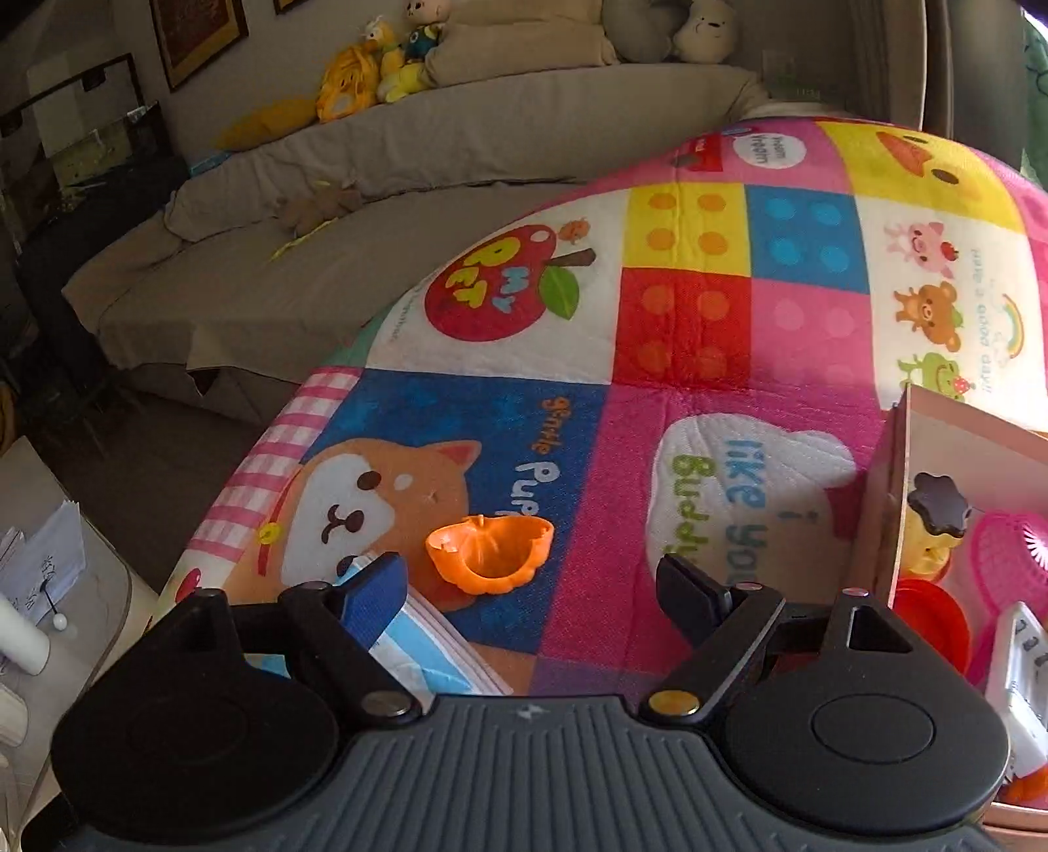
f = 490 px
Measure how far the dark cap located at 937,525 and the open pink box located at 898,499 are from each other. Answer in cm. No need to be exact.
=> 4 cm
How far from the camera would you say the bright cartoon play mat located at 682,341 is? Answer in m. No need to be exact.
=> 0.33 m
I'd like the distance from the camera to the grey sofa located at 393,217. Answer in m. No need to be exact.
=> 1.01 m
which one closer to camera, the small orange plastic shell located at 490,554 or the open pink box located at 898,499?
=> The open pink box
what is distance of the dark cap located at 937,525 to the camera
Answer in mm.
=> 163 mm
